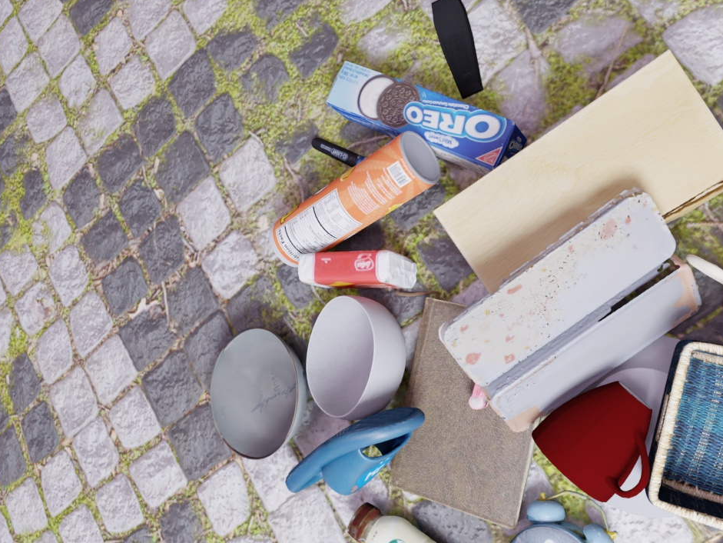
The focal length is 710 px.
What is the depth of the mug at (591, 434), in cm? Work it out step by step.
Edges: (532, 434), (647, 434)
Actual size ~ 10.2 cm
Size in pixels = 647 - 532 = 115 px
Distance from the camera = focal length * actual size / size in pixels = 710 * 10.2 / 115 = 63.0 cm
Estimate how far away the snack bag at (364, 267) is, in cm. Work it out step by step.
Edges: (297, 268), (417, 270)
Actual size ~ 13.5 cm
Size in pixels = sqrt((417 - 297)**2 + (270 - 268)**2) = 120 px
Distance from the camera = focal length * actual size / size in pixels = 710 * 13.5 / 120 = 79.9 cm
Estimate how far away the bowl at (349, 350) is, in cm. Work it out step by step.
Edges: (356, 295), (356, 420)
Actual size ~ 13.7 cm
Size in pixels = 420 - 295 = 125 px
Distance from the camera = focal length * actual size / size in pixels = 710 * 13.7 / 125 = 77.8 cm
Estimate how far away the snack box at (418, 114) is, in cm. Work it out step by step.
Edges: (333, 83), (520, 151)
Actual size ~ 22.1 cm
Size in pixels = sqrt((520 - 333)**2 + (151 - 83)**2) = 199 px
Distance from the camera = focal length * actual size / size in pixels = 710 * 22.1 / 199 = 78.8 cm
